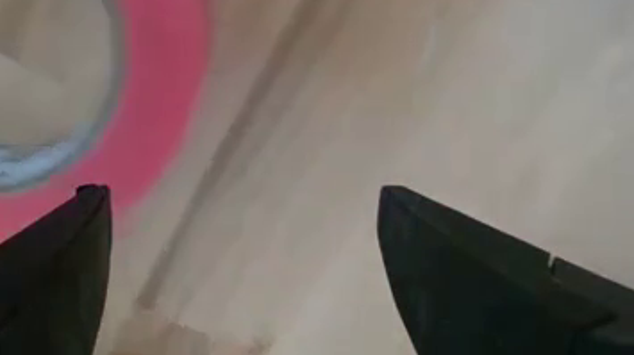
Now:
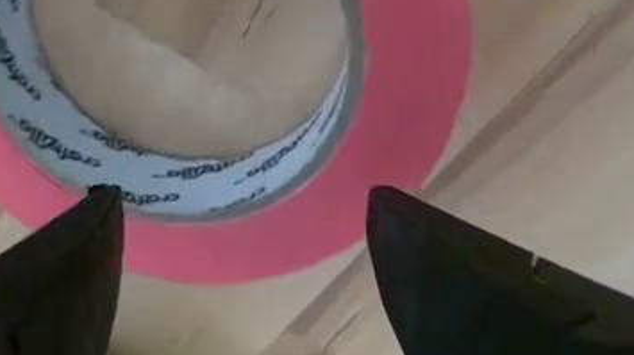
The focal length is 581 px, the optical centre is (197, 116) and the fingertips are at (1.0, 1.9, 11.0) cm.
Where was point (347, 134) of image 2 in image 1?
[117, 109]
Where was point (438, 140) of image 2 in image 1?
[186, 108]
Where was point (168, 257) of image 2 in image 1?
out of view
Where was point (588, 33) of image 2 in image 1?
[307, 1]
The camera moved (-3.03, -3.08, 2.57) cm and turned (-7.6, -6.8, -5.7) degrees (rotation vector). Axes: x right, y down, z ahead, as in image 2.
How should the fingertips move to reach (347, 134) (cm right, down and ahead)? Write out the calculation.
In image 1: (117, 109)
Lens distortion: small
With the camera's turn undone = (117, 109) rotated by (7.6, 6.8, 5.7) degrees = (191, 27)
Shift in x = 191 − 347 = -156 px
Pixels from centre = 191 − 197 = -6 px
Depth = (focal length × move right − pixels from centre × move ahead) ÷ shift = (581 × (-3.03) − (-6) × 2.57) ÷ (-156) = (-1760.43 − (-15.42)) ÷ (-156) = -1745.01 ÷ (-156) = 11.2 cm
Right of the camera = (x − centre x) × depth ÷ focal length = (347 − 197) × 11.2 ÷ 581 = 2.9 cm
Down from the camera = (y − centre y) × depth ÷ focal length = (134 − 116) × 11.2 ÷ 581 = 0.3 cm
Offset = (right, down, depth) − fingertips = (2.9, 0.3, 11.2) − (1.0, 1.9, 11.0) = (1.9, -1.6, 0.2) cm
Between the fingers? maybe
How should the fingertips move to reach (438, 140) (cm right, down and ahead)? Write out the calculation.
In image 1: (186, 108)
Lens distortion: small
With the camera's turn undone = (186, 108) rotated by (7.6, 6.8, 5.7) degrees = (260, 33)
Shift in x = 260 − 438 = -178 px
Pixels from centre = 260 − 197 = 63 px
Depth = (focal length × move right − pixels from centre × move ahead) ÷ shift = (581 × (-3.03) − 63 × 2.57) ÷ (-178) = (-1760.43 − 161.91) ÷ (-178) = -1922.34 ÷ (-178) = 10.8 cm
Right of the camera = (x − centre x) × depth ÷ focal length = (438 − 197) × 10.8 ÷ 581 = 4.5 cm
Down from the camera = (y − centre y) × depth ÷ focal length = (140 − 116) × 10.8 ÷ 581 = 0.4 cm
Offset = (right, down, depth) − fingertips = (4.5, 0.4, 10.8) − (1.0, 1.9, 11.0) = (3.5, -1.5, -0.2) cm
Between the fingers? maybe
